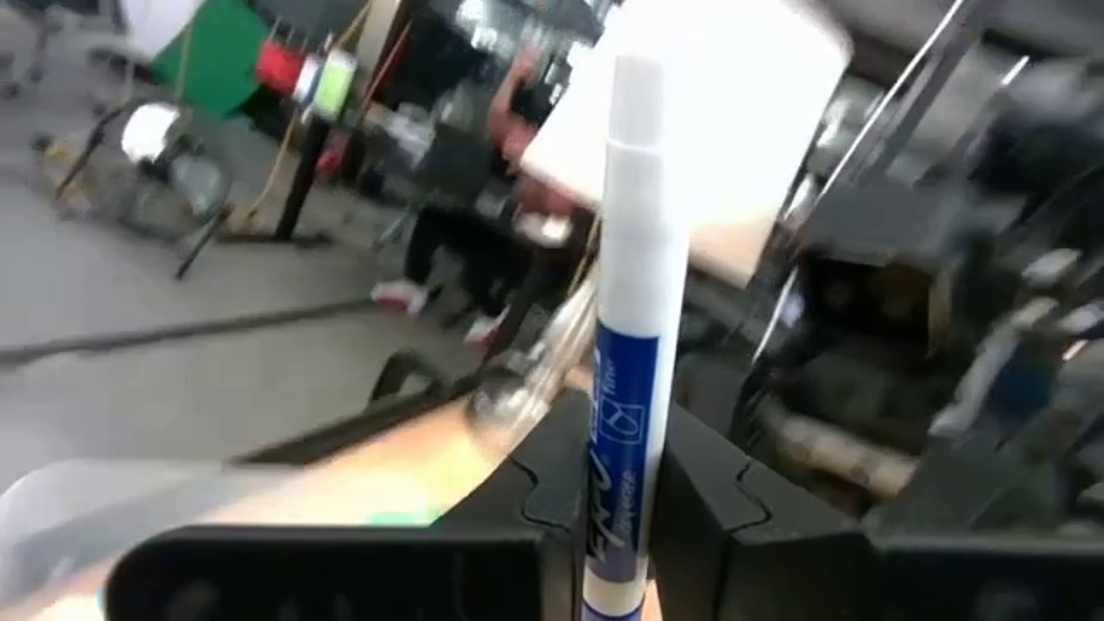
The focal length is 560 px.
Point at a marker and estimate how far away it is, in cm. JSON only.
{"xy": [623, 328], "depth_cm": 7.1}
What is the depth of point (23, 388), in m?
1.479
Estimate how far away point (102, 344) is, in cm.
176.3
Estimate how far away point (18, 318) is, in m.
1.691
